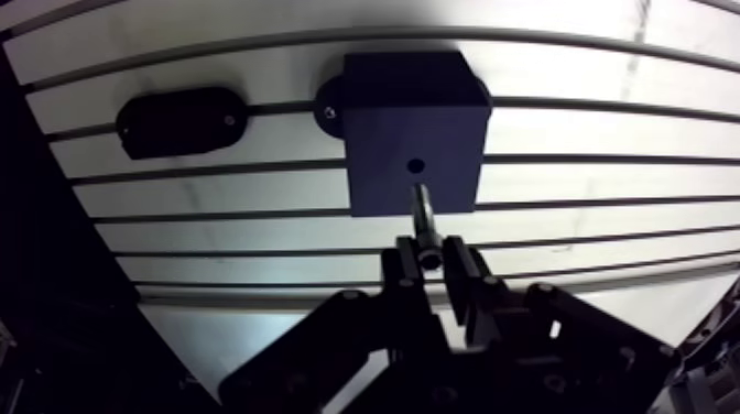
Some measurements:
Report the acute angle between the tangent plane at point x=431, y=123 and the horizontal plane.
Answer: 1 degree
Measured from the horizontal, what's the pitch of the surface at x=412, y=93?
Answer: 89 degrees
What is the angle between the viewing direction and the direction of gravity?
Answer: 43 degrees
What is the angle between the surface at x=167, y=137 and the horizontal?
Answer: 13 degrees
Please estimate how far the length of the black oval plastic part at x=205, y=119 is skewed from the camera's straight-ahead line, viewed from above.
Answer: 89 degrees
